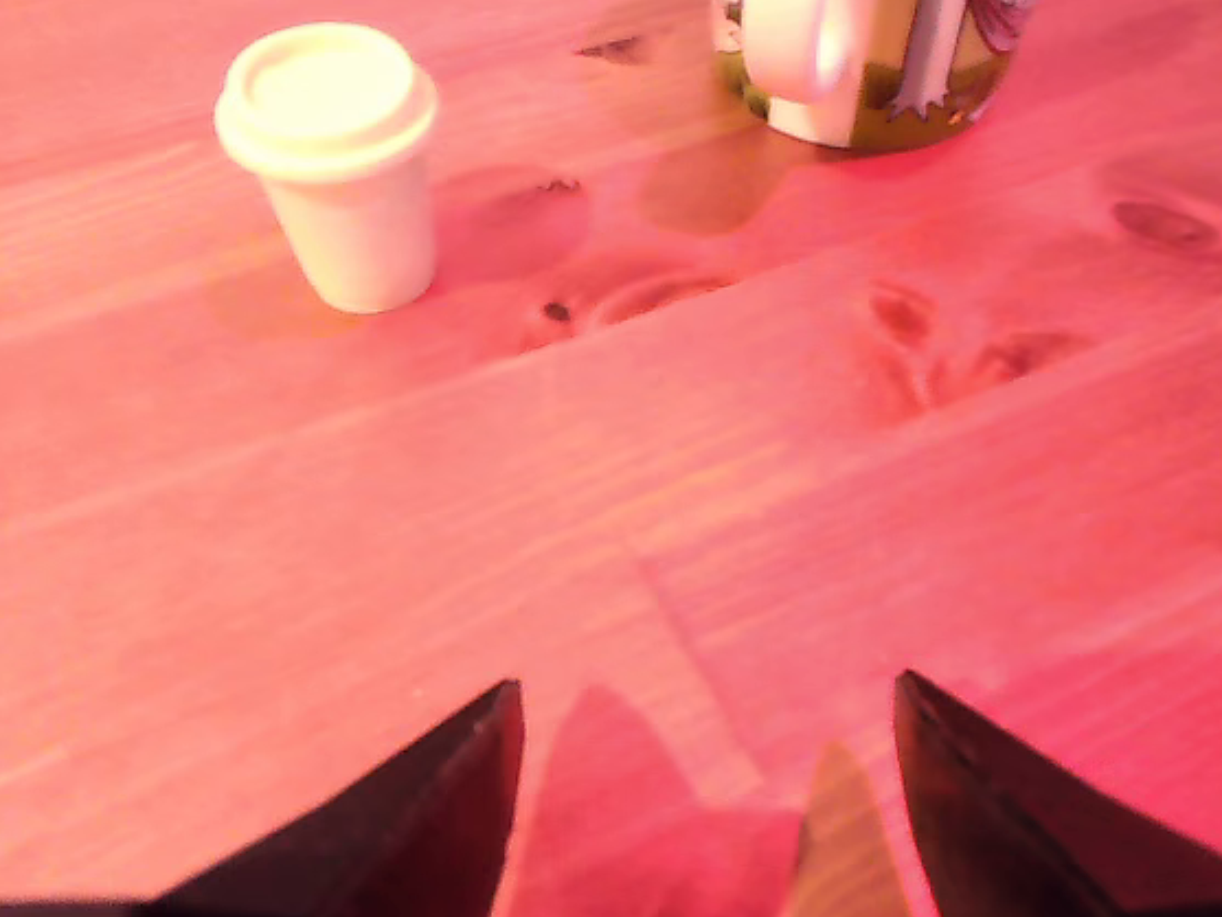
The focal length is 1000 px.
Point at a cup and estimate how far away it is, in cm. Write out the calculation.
Location: (323, 110)
Endpoints: (275, 208), (438, 104)
Size in the image = sqrt((438 - 275)**2 + (208 - 104)**2) = 193 px
Physical size ~ 3.3 cm
Distance from the camera = focal length * physical size / size in the image = 1000 * 3.3 / 193 = 17.1 cm
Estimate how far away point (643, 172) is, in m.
0.23
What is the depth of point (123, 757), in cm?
14.2
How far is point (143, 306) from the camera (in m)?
0.20
